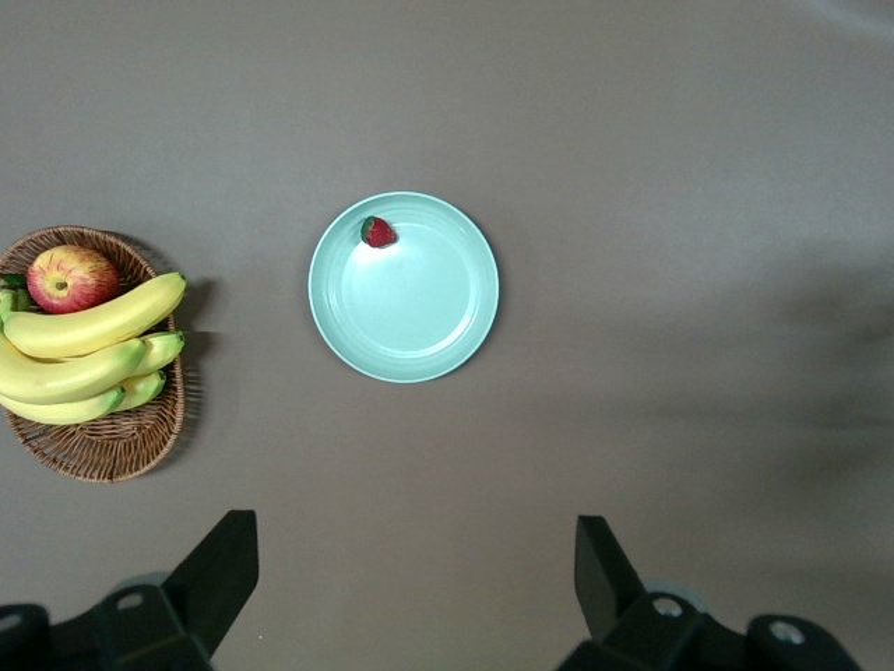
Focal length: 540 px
<question>Is the robot's tool lined up with the plate near (405, 311), allowing 3.9cm of error?</question>
<answer>Nope</answer>
<question>What is the separation between the fingertips and the small red strawberry? Roughly is fine.</question>
<answer>43cm</answer>
<question>In the direction the fingers point, how far is the plate near (405, 311) ahead of the jaws? Roughly is fine.</question>
<answer>42cm</answer>
